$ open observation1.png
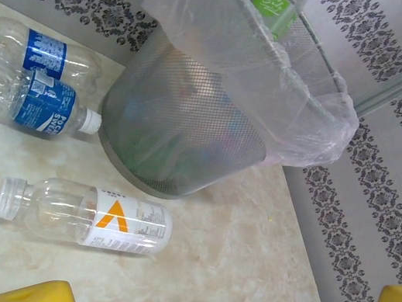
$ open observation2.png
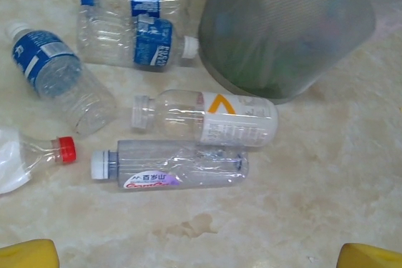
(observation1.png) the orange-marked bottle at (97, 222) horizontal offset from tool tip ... 14 centimeters to the left
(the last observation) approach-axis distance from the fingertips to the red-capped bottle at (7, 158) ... 18 centimeters
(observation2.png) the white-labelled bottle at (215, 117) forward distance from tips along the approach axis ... 25 centimeters
